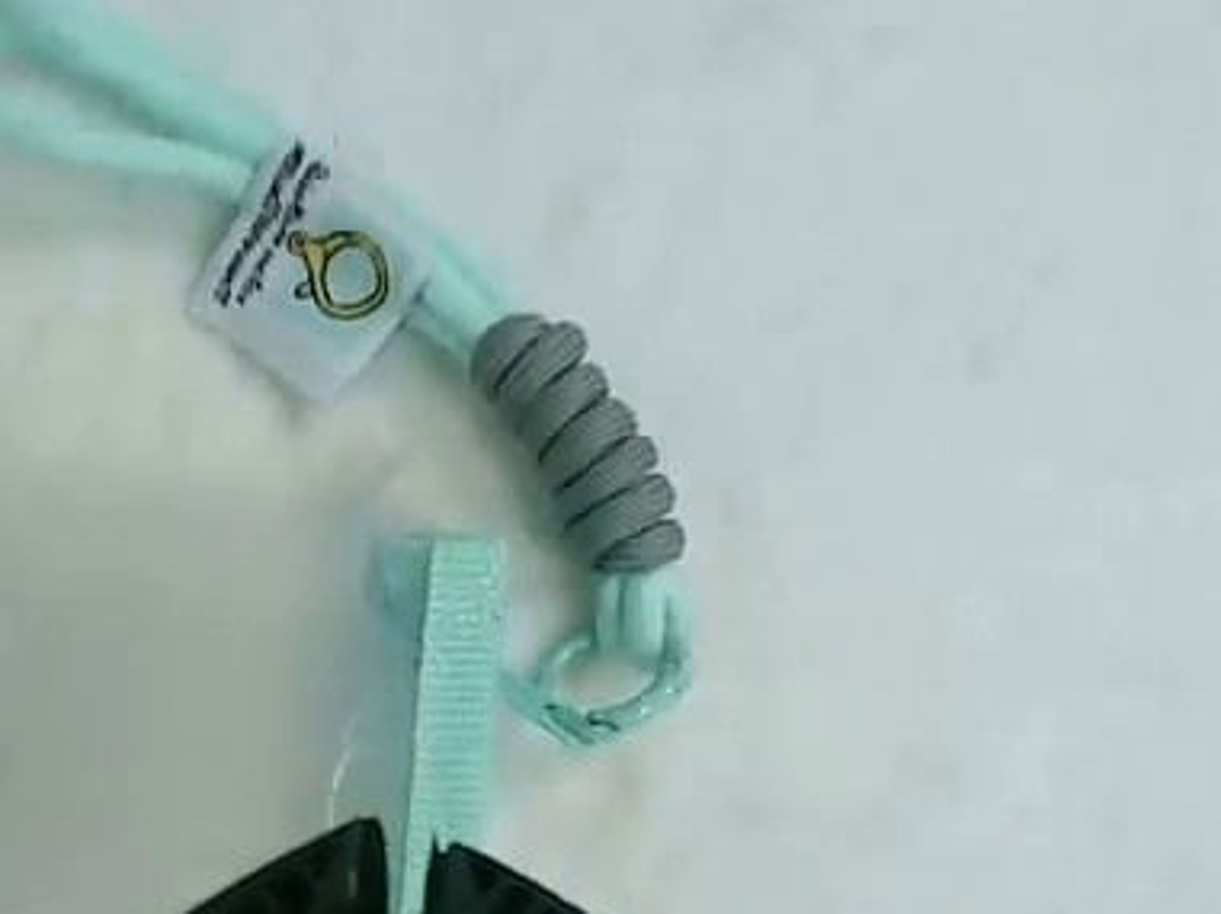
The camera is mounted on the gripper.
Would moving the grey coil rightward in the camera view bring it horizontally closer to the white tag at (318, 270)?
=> no
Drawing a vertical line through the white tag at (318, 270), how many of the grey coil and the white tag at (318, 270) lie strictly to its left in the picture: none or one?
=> none
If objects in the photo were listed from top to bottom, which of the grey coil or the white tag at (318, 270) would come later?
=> the grey coil
